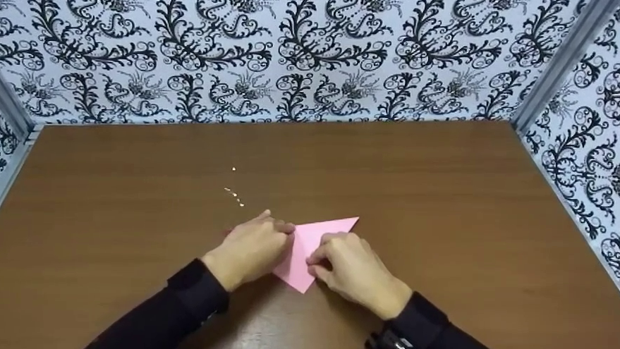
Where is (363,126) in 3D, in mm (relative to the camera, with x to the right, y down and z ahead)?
(126, -115, 924)

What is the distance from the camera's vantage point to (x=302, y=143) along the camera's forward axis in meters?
0.86

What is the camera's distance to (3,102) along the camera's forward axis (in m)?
0.77

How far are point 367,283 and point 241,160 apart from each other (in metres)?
0.41

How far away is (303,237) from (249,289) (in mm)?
137

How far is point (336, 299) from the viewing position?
1.935 ft

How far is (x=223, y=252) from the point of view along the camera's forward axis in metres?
0.50

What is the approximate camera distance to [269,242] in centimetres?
53.2

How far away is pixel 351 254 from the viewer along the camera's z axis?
535mm

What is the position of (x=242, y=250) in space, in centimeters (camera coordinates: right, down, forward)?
(-9.5, 10.6, 50.5)

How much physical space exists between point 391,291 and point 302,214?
0.26 m

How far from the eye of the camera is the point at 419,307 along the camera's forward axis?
494mm

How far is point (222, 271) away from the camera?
0.48m

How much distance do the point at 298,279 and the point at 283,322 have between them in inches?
3.01

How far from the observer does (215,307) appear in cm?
48.5

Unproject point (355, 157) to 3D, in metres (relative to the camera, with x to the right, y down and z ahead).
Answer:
(0.101, -0.037, 0.850)

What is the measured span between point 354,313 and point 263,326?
14.6 cm
